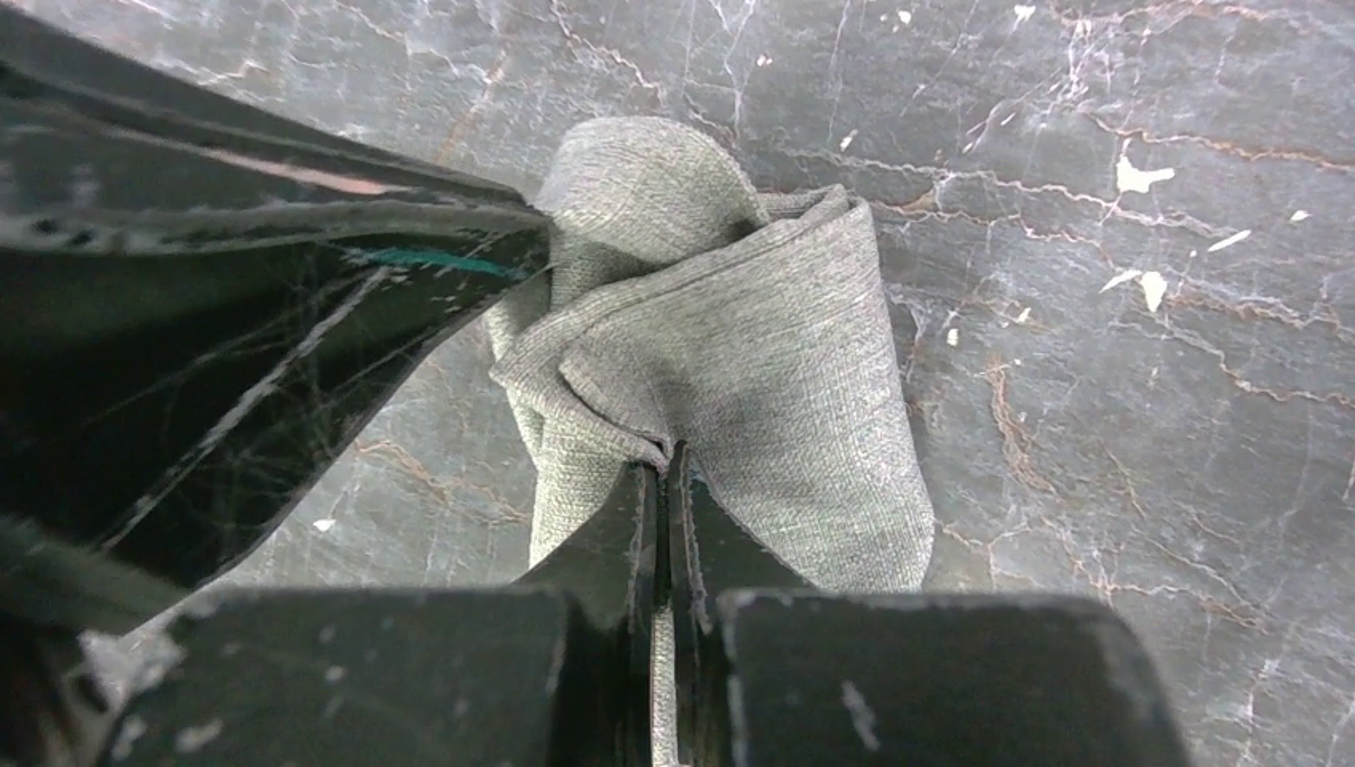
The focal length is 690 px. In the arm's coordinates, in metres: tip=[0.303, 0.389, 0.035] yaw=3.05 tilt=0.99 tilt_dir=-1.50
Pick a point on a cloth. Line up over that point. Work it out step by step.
Cloth: pixel (699, 334)
Where the gripper would land: (692, 460)
Offset right in the picture ≈ 0.010 m
Offset up in the picture ≈ 0.026 m
Picture right, in the arm's axes = (cos(yaw), sin(yaw)) = (cos(3.05), sin(3.05)) = (-0.996, 0.091)
Picture up, in the arm's axes = (-sin(yaw), cos(yaw)) = (-0.091, -0.996)
Move = offset right * picture right + offset up * picture up = 0.010 * (-0.996, 0.091) + 0.026 * (-0.091, -0.996) = (-0.012, -0.025) m
New position = tip + move = (0.303, 0.389) + (-0.012, -0.025) = (0.291, 0.364) m
Distance to move = sqrt((-0.012)^2 + (-0.025)^2) = 0.028 m
Lined up before moving (within 0.02 m)? 0.028 >= 0.02, so no
